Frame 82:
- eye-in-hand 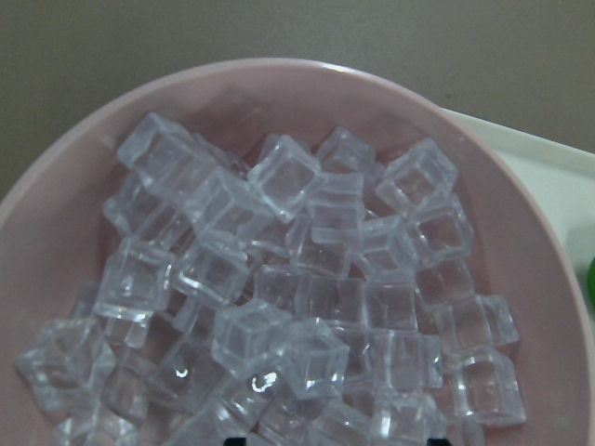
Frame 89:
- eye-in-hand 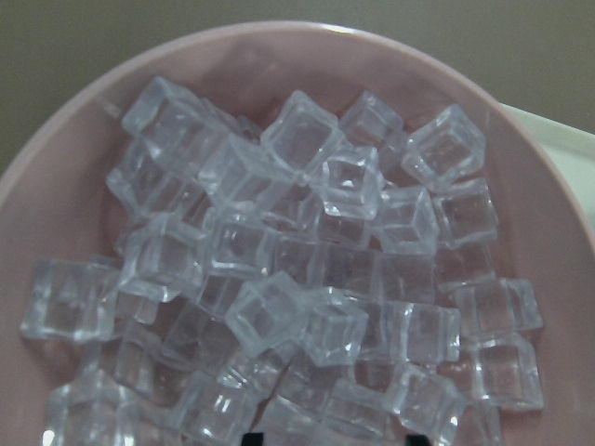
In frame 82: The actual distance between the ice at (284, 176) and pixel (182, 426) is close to 10 cm.
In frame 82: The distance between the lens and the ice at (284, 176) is 16 cm.
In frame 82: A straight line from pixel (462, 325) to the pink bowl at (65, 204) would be 16 cm long.
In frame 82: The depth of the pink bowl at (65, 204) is 14 cm.
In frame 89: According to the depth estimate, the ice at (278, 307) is 16 cm from the camera.
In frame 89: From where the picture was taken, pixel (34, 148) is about 12 cm away.
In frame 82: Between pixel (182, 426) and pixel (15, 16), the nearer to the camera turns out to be pixel (182, 426).
